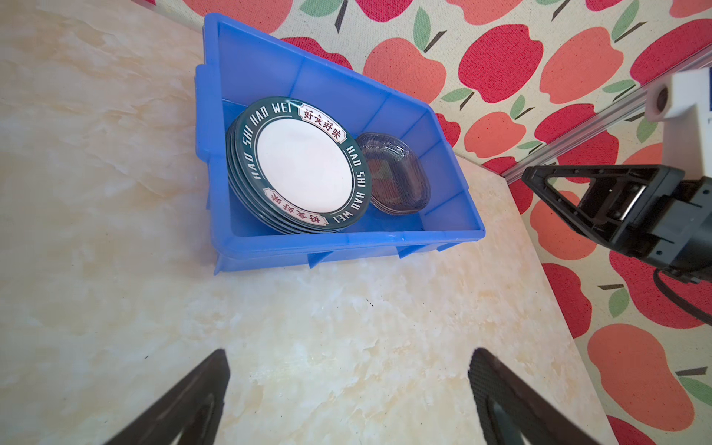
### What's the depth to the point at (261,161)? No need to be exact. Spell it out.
Two hundred eighty-two millimetres

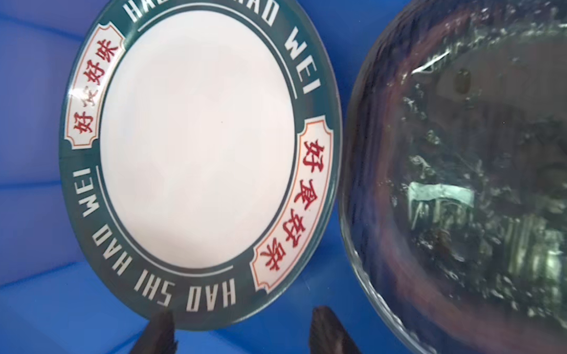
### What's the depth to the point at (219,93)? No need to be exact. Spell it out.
One hundred eighty-nine millimetres

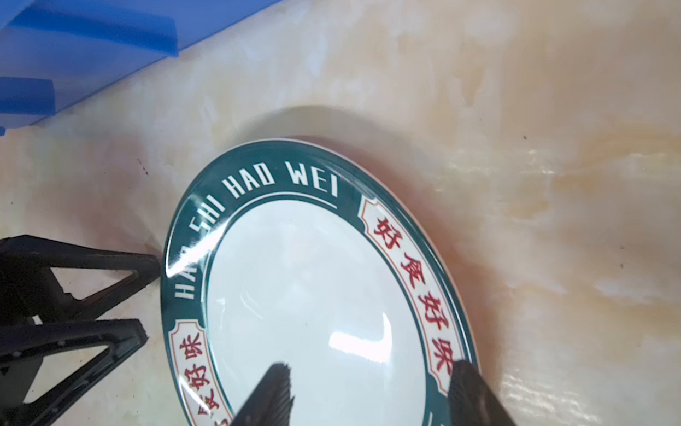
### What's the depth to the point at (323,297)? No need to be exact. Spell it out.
One hundred eighty-four millimetres

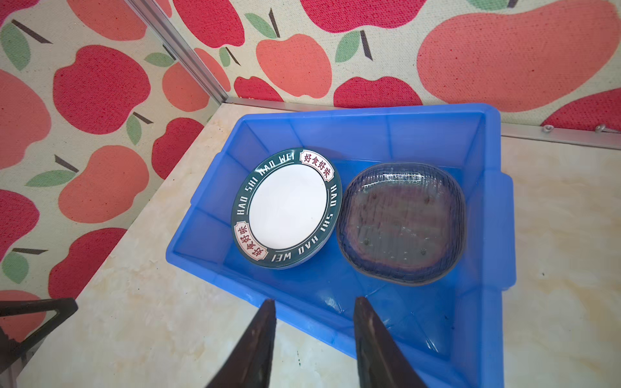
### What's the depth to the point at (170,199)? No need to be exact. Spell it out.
Five hundred sixteen millimetres

